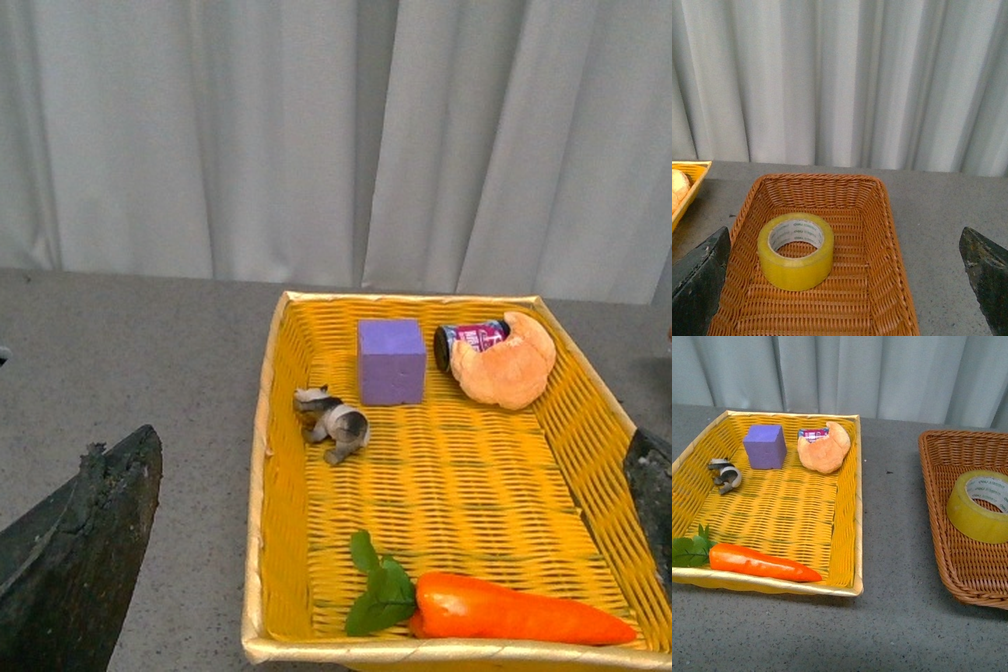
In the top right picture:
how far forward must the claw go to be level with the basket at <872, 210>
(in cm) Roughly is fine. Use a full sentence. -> The axial distance from the jaws to the basket at <872, 210> is 31 centimeters.
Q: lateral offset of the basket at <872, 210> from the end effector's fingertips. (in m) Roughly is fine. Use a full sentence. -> The TCP must translate sideways to align with the basket at <872, 210>, by 0.09 meters to the right.
